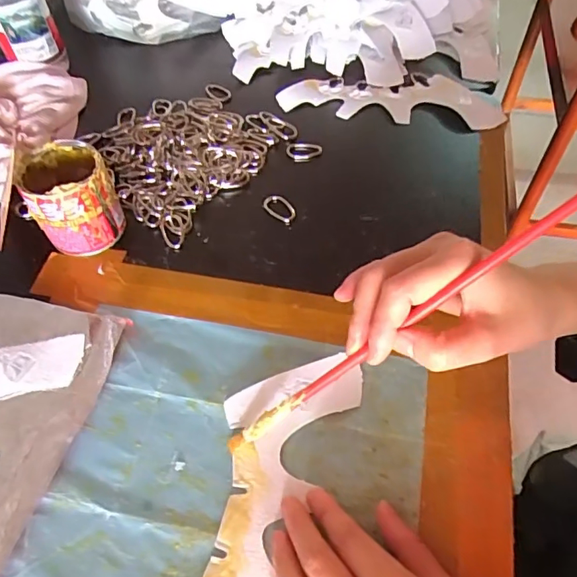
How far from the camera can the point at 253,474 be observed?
314 millimetres

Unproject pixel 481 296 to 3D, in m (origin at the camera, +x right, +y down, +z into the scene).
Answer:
(0.104, 0.004, 0.271)

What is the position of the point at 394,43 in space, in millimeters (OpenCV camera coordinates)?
(118, -275, 565)

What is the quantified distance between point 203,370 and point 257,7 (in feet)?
1.440

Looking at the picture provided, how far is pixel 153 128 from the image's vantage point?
1.592 feet

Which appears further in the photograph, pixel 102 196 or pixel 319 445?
pixel 102 196

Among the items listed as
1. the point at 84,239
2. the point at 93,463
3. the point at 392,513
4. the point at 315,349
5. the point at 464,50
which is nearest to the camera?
the point at 392,513

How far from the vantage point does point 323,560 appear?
0.840ft

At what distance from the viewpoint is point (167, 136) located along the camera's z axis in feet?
1.590

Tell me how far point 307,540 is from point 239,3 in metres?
0.559

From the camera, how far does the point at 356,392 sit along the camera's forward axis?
0.339m

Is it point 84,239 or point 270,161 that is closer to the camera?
point 84,239

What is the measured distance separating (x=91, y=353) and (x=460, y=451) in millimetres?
266

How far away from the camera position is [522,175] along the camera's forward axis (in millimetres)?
1482

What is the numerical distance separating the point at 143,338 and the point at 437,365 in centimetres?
21.8

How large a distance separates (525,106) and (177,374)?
1568 millimetres

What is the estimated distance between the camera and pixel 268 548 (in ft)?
0.953

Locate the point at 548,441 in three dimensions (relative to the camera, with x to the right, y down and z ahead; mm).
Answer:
(253, 149, 489)

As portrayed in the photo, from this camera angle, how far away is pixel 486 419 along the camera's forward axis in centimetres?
32.7

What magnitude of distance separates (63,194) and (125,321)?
0.103 meters

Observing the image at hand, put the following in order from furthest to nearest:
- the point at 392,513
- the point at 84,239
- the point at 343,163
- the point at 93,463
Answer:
the point at 343,163
the point at 84,239
the point at 93,463
the point at 392,513

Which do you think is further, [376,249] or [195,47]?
[195,47]

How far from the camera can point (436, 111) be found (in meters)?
0.521
